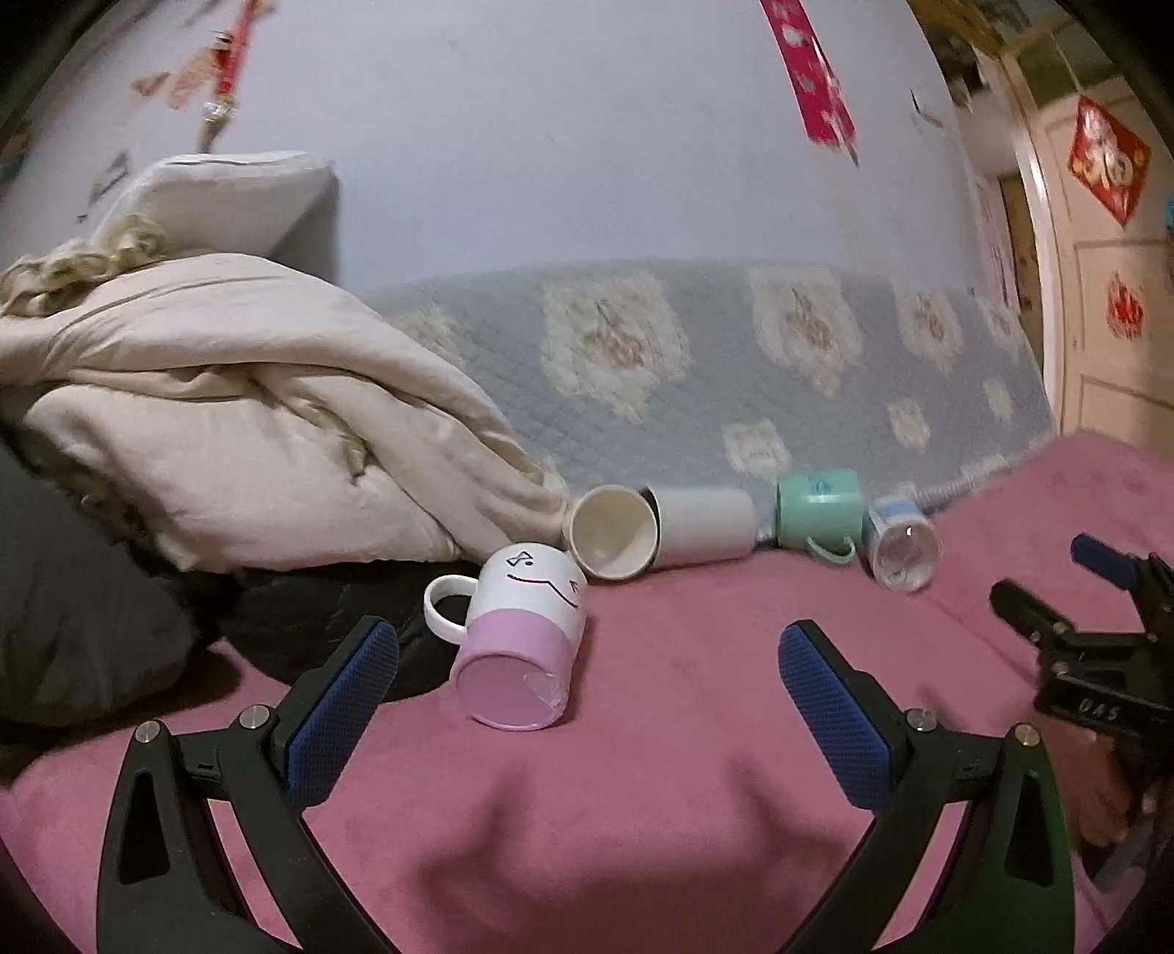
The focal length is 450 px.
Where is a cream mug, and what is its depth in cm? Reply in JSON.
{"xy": [613, 533], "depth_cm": 41.0}
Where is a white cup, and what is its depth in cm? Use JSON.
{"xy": [705, 525], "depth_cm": 41.3}
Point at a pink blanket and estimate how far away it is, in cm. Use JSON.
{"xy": [661, 771], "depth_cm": 19.3}
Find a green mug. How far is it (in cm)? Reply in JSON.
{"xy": [815, 511], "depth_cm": 41.9}
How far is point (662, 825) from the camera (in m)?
0.160
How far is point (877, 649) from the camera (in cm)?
27.2
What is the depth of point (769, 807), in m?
0.160
